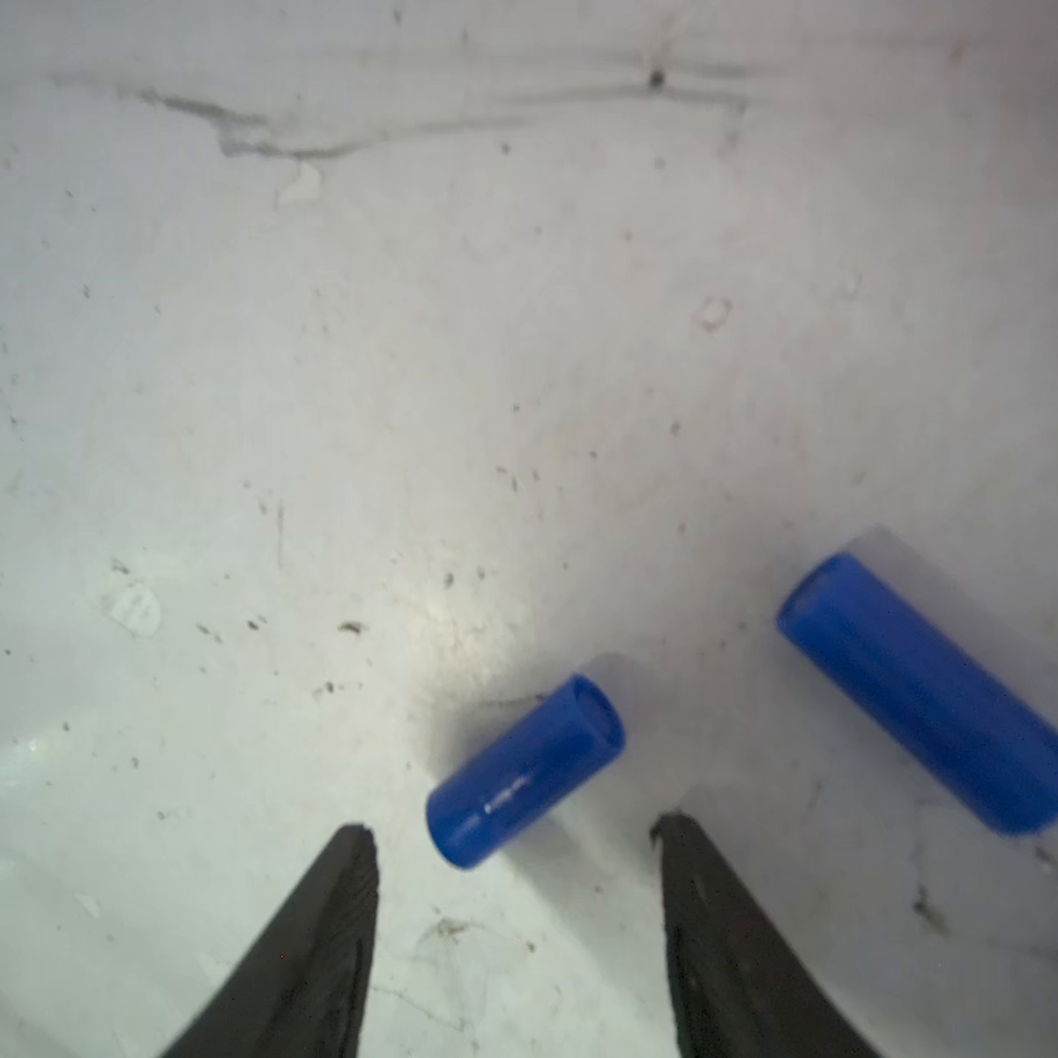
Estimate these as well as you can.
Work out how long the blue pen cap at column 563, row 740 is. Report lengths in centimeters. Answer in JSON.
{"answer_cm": 3.6}
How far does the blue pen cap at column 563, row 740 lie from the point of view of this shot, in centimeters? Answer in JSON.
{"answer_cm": 9.1}
